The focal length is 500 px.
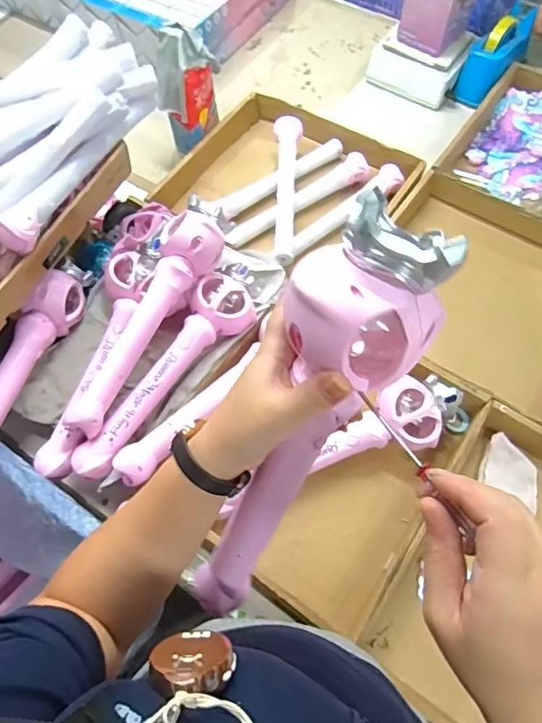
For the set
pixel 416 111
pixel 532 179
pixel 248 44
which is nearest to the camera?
pixel 532 179

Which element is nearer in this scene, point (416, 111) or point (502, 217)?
point (502, 217)

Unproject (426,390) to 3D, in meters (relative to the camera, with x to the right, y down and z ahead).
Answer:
(0.208, 0.039, 0.673)

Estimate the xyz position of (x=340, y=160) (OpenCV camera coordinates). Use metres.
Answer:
(0.128, -0.372, 0.936)

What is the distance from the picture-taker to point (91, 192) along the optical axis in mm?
682

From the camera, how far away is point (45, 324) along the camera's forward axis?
0.702m

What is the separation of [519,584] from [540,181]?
877 mm

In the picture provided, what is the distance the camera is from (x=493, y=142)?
3.111 feet

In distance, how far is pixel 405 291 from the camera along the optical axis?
27.6 cm

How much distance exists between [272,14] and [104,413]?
1.072 m

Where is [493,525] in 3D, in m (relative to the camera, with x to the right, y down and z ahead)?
(0.100, 0.074, 0.227)

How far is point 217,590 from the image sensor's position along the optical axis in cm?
42.4

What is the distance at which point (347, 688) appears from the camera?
1.346ft

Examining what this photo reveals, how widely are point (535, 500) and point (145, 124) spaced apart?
887 mm

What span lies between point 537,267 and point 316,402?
0.696m

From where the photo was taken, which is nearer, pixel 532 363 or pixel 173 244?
pixel 173 244

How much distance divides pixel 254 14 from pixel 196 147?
441mm

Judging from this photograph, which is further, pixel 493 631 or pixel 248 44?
pixel 248 44

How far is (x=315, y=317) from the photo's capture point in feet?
0.898

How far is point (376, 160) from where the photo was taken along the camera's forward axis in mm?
908

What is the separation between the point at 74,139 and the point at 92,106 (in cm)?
4.7

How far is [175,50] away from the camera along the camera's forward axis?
0.827 meters

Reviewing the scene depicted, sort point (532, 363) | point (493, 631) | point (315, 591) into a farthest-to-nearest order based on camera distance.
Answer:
point (532, 363), point (315, 591), point (493, 631)
